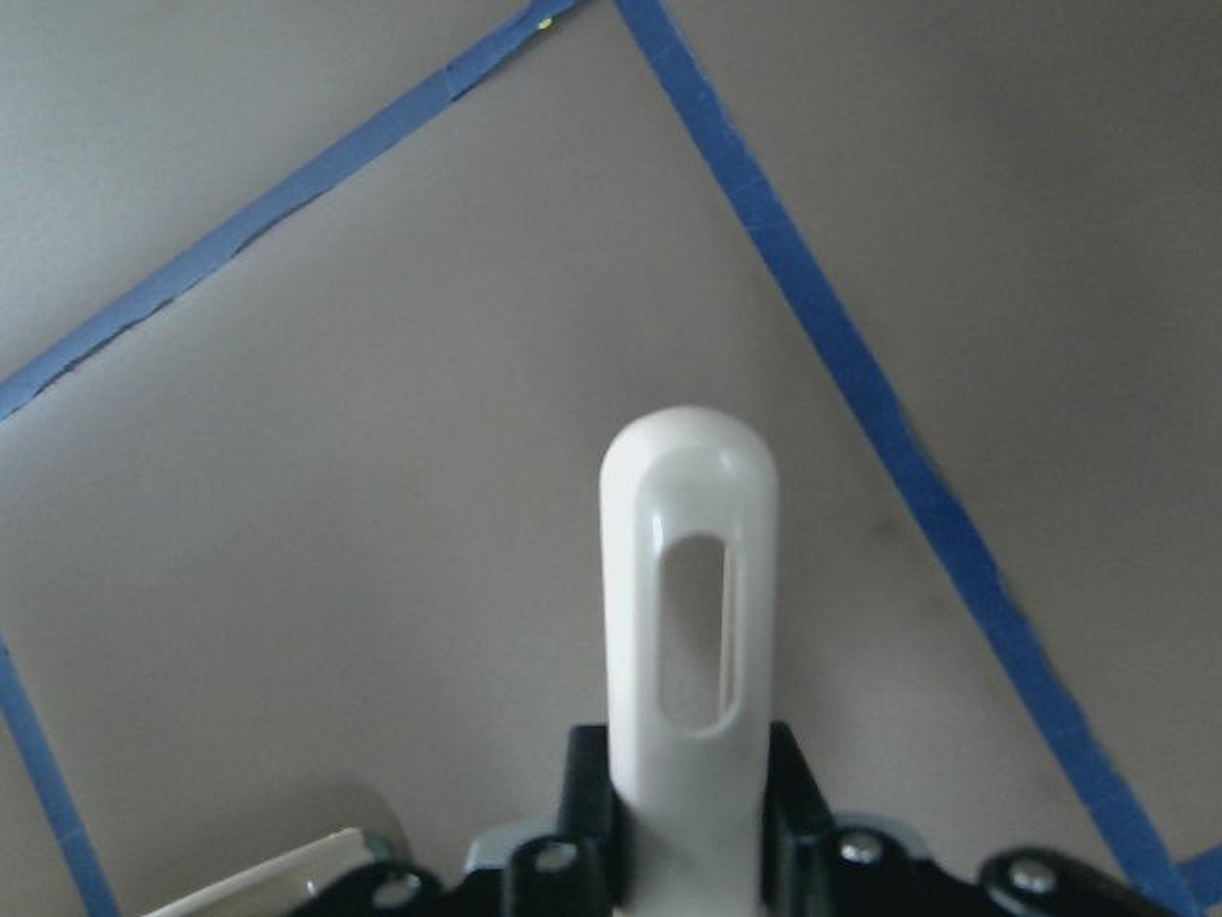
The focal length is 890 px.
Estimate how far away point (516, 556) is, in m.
0.217
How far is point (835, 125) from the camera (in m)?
0.202
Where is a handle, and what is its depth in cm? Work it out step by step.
Pixel: (690, 472)
Opposite edges: (608, 661), (770, 661)
Size in pixels = 770 − 608 = 162 px
Physical size ≈ 2.5 cm
Distance from the camera = focal length × physical size ÷ size in pixels = 890 × 2.5 ÷ 162 = 13.7 cm
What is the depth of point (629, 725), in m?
0.133
